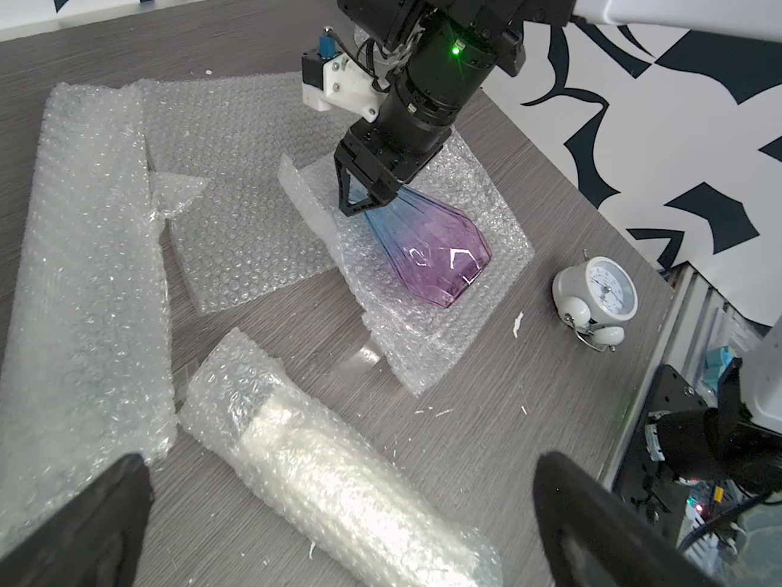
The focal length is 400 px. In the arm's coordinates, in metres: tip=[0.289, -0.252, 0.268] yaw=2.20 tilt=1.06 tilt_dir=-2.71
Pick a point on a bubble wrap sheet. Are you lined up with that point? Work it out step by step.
Bubble wrap sheet: pixel (298, 455)
Going straight down, the gripper lands at: (228, 506)
Offset right in the image ≈ 0.038 m
Offset up in the image ≈ 0.027 m
Image right, in the arm's axes = (cos(yaw), sin(yaw)) = (cos(2.20), sin(2.20)) = (-0.589, 0.808)
Image up, in the arm's axes = (-sin(yaw), cos(yaw)) = (-0.808, -0.589)
Move = offset right × image right + offset up × image up = 0.038 × (-0.589, 0.808) + 0.027 × (-0.808, -0.589) = (-0.044, 0.015) m
Goal = tip + move = (0.289, -0.252) + (-0.044, 0.015) = (0.245, -0.237) m
Distance to move = √((-0.044)² + 0.015²) = 0.046 m
Lined up (within 0.02 m)? 0.046 ≥ 0.02, so no
